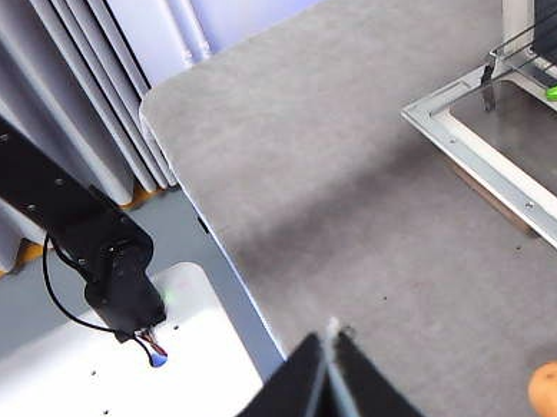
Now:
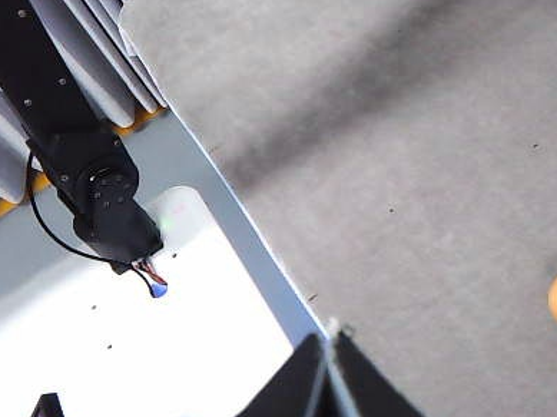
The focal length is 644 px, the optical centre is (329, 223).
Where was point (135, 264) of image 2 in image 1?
[137, 333]
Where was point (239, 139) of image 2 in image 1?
[246, 223]
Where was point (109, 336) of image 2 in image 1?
[109, 403]
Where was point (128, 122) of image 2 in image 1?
[126, 200]
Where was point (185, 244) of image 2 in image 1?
[187, 318]
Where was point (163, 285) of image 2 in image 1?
[164, 356]
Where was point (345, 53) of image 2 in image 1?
[349, 153]
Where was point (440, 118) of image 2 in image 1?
[432, 217]
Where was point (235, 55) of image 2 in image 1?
[247, 146]
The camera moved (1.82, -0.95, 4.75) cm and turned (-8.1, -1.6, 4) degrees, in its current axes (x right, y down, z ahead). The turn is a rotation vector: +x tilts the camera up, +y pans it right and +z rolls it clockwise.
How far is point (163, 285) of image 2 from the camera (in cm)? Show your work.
Match in image 1: (164, 356)
Lens distortion: small
Without the rotation = (164, 356) rotated by (8.1, 1.6, -4) degrees = (192, 273)
Shift in x = 192 - 163 = 29 px
Pixels from centre = 192 - 329 = -137 px
Depth = (focal length * move right - pixels from centre * move ahead) / shift = (644 * 1.82 - (-137) * 4.75) / 29 = (1172.08 - (-650.75)) / 29 = 1822.83 / 29 = 62.9 cm
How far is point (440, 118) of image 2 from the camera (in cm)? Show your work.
Match in image 1: (432, 217)
Lens distortion: small
Without the rotation = (432, 217) rotated by (8.1, 1.6, -4) degrees = (448, 117)
Shift in x = 448 - 440 = 8 px, too small to triangulate
Depth by eye ~ 63.8 cm
